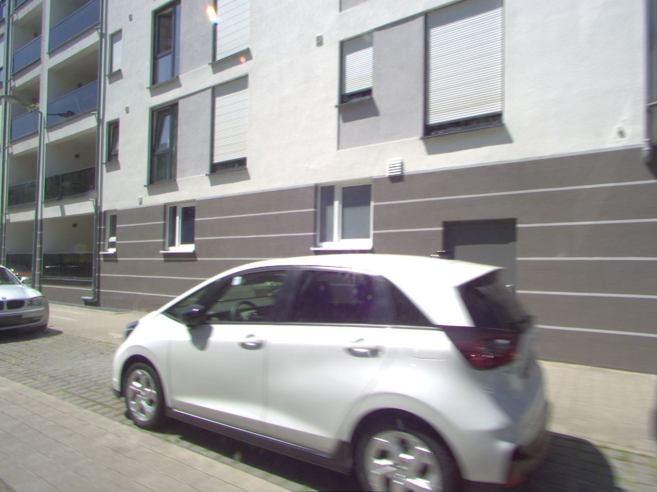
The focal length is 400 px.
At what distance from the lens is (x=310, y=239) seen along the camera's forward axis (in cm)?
862

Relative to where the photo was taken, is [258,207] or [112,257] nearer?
[258,207]

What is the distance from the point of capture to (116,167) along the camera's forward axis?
13.3 meters

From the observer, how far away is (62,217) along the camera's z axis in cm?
1657

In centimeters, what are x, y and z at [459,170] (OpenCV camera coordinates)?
(226, -125, 688)

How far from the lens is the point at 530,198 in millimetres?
6219

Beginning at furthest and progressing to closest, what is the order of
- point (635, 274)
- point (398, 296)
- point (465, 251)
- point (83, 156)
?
point (83, 156)
point (465, 251)
point (635, 274)
point (398, 296)

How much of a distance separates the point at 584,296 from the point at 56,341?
8920 millimetres

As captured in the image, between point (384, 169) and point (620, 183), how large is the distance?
12.3 feet

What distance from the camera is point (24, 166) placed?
18655 mm

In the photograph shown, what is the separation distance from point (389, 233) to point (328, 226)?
1.51 m

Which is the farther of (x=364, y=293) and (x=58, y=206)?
(x=58, y=206)

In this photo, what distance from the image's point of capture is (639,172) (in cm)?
546

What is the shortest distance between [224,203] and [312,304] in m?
7.71

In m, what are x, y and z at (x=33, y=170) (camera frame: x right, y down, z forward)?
(-13.45, -3.30, 18.89)

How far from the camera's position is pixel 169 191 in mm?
11590

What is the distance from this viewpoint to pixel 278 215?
361 inches

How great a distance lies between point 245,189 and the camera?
32.2 feet

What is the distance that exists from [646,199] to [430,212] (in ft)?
10.1

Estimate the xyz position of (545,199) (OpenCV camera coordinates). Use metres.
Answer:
(3.33, -0.69, 6.09)

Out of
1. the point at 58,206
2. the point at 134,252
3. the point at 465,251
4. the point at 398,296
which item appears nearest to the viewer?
the point at 398,296

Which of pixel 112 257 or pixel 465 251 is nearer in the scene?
pixel 465 251

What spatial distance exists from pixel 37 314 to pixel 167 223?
13.7ft
